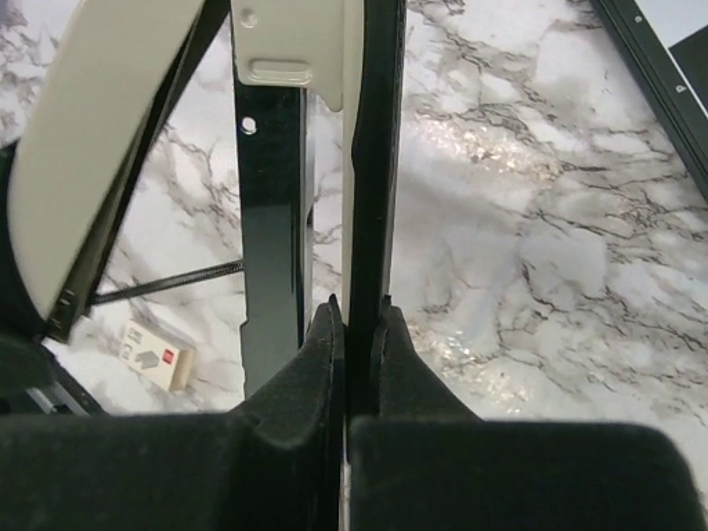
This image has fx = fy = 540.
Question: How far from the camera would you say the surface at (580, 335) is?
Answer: 25.1 cm

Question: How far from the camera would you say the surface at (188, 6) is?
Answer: 9.8 cm

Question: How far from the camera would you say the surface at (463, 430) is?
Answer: 3.4 cm

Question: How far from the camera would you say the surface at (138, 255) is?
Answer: 40.7 cm

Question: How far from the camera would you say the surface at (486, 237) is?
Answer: 27.4 cm

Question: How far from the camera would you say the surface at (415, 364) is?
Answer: 10.2 cm

